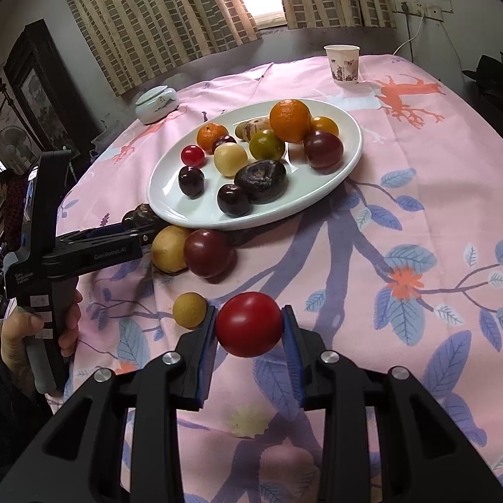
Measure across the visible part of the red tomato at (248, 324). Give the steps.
Physical size ≈ 3.0 cm
Edges: (241, 293), (256, 356)
Size in pixels = √((256 − 241)² + (356 − 293)²) = 65 px
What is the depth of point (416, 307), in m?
0.128
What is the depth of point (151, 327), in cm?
18.4
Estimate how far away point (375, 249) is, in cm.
16.4
